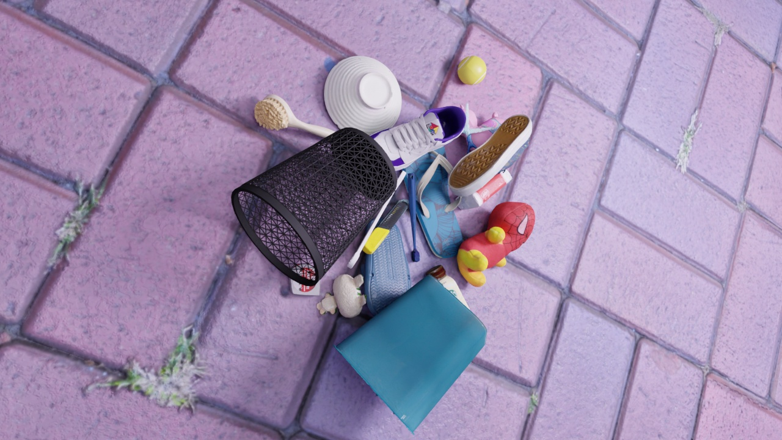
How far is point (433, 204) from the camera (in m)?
1.180
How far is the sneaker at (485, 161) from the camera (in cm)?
119.3
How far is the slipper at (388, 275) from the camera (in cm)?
114.2
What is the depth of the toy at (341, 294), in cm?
110.1
